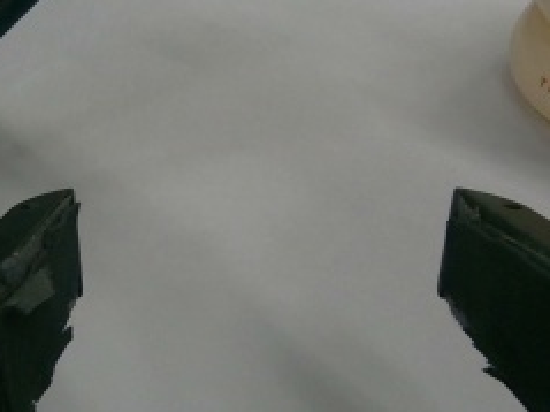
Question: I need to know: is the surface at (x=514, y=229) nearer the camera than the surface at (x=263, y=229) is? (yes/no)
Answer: Yes

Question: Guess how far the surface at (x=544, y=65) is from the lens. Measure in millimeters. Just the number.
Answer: 195

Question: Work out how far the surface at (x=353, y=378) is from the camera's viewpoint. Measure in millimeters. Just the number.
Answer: 153

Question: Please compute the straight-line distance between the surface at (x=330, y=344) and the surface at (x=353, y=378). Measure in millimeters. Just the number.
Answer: 12

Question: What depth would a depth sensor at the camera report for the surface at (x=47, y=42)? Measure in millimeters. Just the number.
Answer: 290

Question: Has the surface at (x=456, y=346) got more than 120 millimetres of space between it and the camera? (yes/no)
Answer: Yes

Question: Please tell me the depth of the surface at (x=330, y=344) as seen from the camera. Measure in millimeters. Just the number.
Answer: 160

